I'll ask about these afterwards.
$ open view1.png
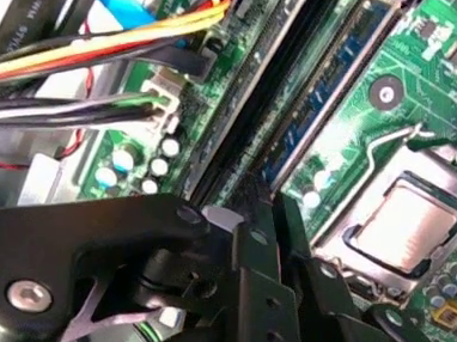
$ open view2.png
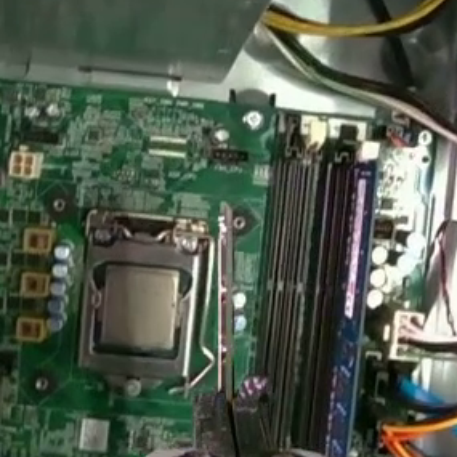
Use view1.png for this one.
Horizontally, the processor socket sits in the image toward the right.
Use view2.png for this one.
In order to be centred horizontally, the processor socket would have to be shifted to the right.
